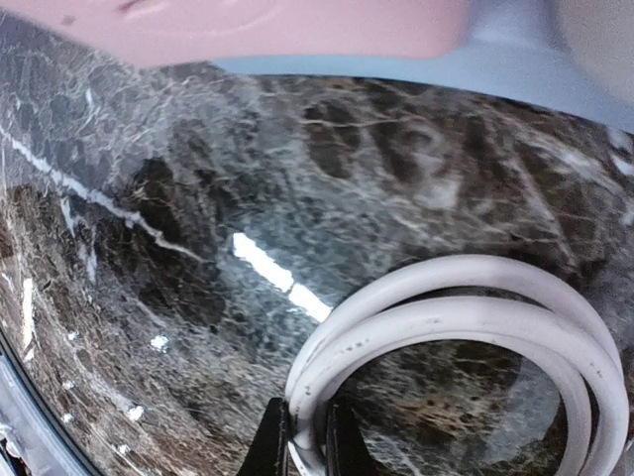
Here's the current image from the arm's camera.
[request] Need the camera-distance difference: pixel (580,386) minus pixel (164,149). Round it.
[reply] My estimate is -4 cm.
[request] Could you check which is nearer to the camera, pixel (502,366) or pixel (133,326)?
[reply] Pixel (502,366) is the nearer one.
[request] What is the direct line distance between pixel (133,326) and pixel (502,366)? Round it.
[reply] Approximately 13 cm.
